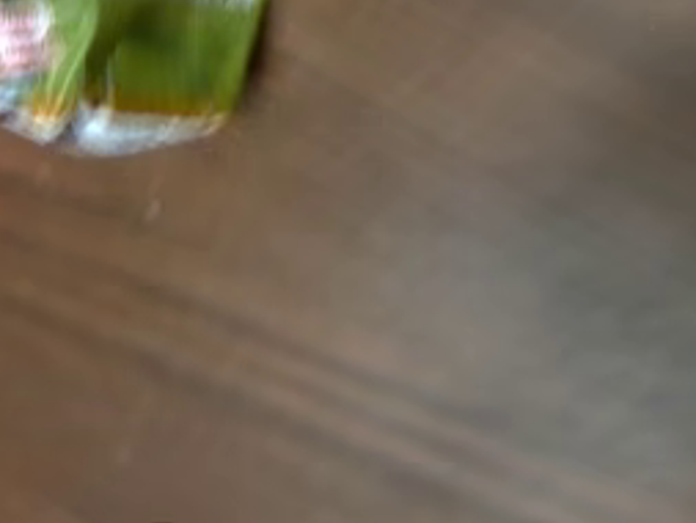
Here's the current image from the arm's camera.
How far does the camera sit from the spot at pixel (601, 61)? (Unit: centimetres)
Around 14.8 centimeters.
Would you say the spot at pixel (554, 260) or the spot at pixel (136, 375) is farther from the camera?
The spot at pixel (136, 375).
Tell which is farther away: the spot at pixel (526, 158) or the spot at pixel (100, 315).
The spot at pixel (100, 315).
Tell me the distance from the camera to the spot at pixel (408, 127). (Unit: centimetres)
Around 17.3 centimeters.
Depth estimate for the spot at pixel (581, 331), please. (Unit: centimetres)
Around 17.2 centimeters.
